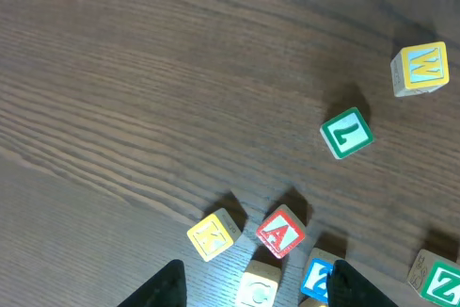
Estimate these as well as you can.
(1) Next target the yellow-faced cube seen at (259, 283): what gripper-frame move gets the fingertips there?
1) right 0 cm, down 12 cm, forward 11 cm
2) right 0 cm, up 12 cm, forward 11 cm
Solution: 1) right 0 cm, down 12 cm, forward 11 cm
(2) How much reach is still needed along the approach axis to get level with the wooden cube seen at (215, 234)?
1) 60 cm
2) 128 cm
3) 13 cm
4) 28 cm
Solution: 3) 13 cm
(3) quick check: the block seen at (438, 279) left or right of the tool tip
1) left
2) right
Solution: 2) right
(4) Do I correct left or right to get aligned with the wooden cube seen at (215, 234)?
1) left
2) right
Solution: 1) left
(5) Measured only along the gripper's pointing direction, how far away from the fingertips is the block seen at (438, 279)?
1) 2 cm
2) 4 cm
3) 9 cm
4) 6 cm
Solution: 3) 9 cm
